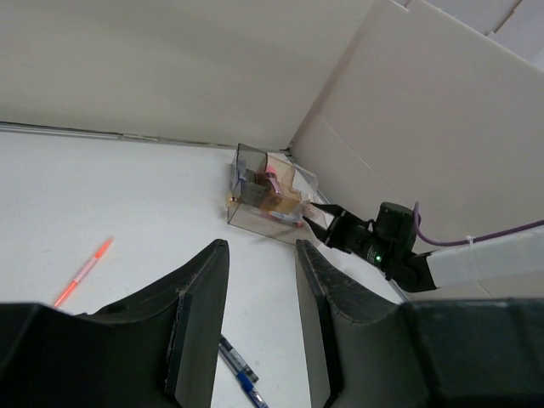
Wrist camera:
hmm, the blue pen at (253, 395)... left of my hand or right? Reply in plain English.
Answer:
For alignment with the blue pen at (253, 395), the direction of travel is left.
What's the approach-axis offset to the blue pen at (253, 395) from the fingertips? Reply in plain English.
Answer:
The forward offset of the blue pen at (253, 395) from the gripper's fingertips along the gripper's axis is 7mm.
